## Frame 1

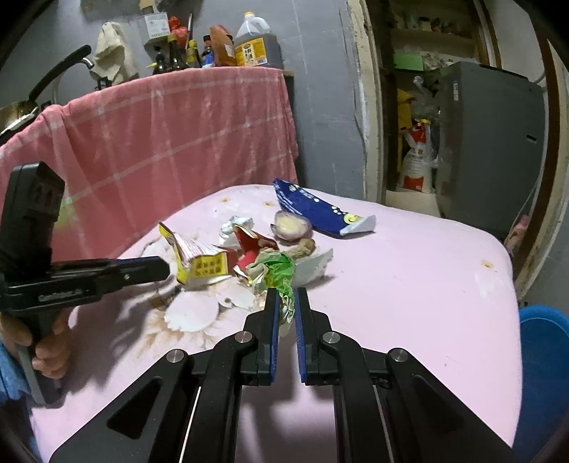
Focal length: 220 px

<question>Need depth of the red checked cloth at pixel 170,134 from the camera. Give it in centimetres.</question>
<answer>31.2 cm</answer>
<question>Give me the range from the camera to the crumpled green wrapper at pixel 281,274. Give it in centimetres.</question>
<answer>13.5 cm</answer>
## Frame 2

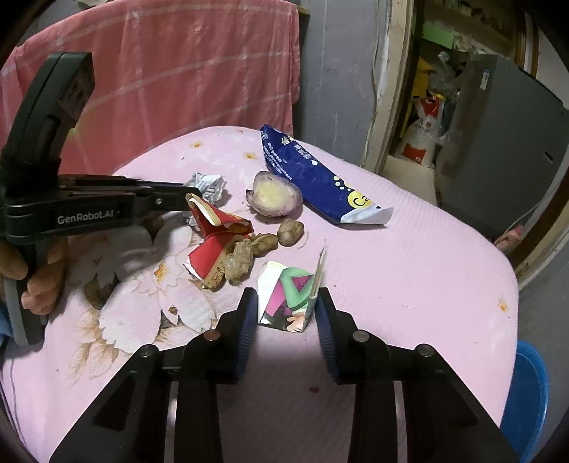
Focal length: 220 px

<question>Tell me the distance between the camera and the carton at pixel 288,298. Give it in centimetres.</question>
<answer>11.7 cm</answer>
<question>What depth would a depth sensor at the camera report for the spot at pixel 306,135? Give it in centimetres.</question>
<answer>64.7 cm</answer>
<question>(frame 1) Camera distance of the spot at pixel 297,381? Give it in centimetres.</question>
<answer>10.3 cm</answer>
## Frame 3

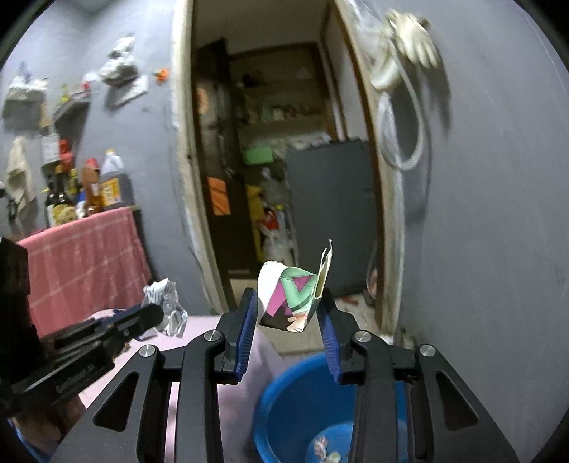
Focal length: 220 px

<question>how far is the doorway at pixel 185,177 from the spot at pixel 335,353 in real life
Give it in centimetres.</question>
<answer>78.0 cm</answer>
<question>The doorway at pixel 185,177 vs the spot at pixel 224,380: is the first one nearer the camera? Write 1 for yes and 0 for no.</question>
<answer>0</answer>
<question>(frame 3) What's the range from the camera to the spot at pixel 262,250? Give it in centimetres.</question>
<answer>174.0 cm</answer>
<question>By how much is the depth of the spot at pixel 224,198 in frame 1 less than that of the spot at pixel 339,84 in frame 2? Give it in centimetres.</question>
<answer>16.0 cm</answer>
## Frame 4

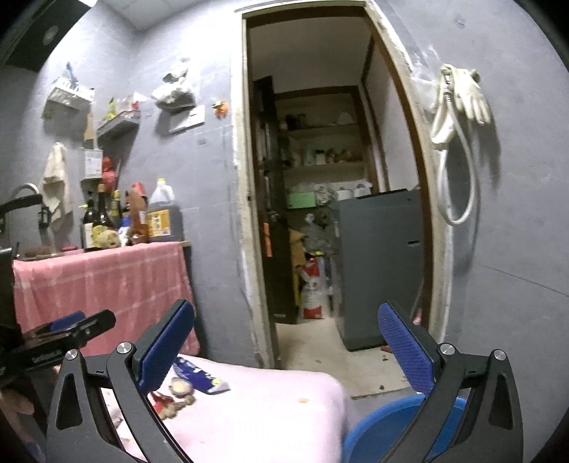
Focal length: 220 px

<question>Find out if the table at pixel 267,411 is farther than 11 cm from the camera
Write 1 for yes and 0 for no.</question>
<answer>1</answer>
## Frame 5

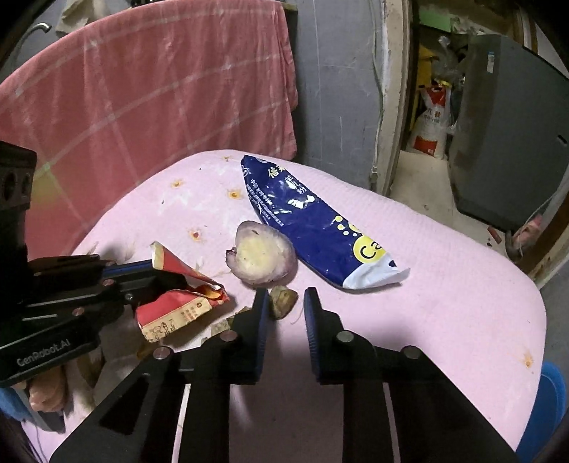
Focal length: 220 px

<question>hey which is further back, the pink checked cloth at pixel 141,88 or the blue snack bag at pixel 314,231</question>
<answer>the pink checked cloth</answer>
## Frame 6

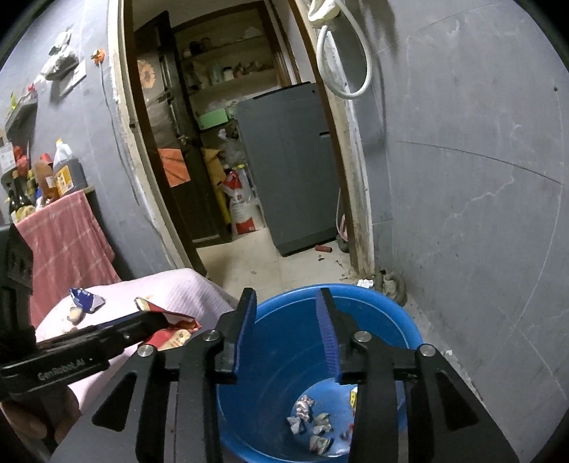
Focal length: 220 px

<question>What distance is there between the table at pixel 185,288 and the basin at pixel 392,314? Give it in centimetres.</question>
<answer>28.3 cm</answer>
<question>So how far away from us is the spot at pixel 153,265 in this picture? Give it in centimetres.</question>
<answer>75.5 cm</answer>
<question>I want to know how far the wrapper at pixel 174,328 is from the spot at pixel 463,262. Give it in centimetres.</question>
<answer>59.4 cm</answer>
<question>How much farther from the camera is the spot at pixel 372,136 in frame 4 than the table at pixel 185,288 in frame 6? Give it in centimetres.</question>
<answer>148.3 cm</answer>
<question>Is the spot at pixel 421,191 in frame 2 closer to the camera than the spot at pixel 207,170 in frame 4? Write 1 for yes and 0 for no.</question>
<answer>0</answer>
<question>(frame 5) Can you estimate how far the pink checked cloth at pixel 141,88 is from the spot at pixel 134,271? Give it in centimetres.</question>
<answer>24.7 cm</answer>
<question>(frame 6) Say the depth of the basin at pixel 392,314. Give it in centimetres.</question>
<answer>24.1 cm</answer>
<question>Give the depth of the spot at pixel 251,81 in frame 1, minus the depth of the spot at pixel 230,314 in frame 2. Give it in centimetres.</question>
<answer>32.8 cm</answer>
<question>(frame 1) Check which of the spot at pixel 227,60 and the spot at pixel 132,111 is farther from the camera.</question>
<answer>the spot at pixel 227,60</answer>
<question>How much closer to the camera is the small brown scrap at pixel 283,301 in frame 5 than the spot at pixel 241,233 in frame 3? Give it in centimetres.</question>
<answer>150.5 cm</answer>
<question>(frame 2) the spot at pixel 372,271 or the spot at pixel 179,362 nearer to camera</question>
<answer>the spot at pixel 179,362</answer>
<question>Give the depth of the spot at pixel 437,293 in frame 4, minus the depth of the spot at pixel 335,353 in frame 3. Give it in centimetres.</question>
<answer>60.3 cm</answer>
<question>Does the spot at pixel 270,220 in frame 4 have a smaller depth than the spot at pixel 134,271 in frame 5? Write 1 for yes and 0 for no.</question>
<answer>0</answer>
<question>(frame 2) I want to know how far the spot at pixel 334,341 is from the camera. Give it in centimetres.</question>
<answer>7.5 cm</answer>
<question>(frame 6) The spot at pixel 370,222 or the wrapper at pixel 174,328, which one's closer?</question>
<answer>the wrapper at pixel 174,328</answer>
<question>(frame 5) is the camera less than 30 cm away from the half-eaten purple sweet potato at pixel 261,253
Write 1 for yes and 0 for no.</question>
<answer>1</answer>
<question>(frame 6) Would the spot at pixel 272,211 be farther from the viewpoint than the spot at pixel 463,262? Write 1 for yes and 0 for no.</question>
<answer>1</answer>
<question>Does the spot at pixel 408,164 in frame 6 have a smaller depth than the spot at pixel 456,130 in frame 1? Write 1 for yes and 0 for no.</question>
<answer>1</answer>
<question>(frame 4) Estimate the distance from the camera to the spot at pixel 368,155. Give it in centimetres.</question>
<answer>181.0 cm</answer>
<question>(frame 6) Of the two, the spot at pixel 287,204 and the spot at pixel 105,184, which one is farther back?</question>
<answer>the spot at pixel 287,204</answer>
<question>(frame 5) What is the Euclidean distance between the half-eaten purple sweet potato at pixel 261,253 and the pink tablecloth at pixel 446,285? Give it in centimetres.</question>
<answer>12.6 cm</answer>
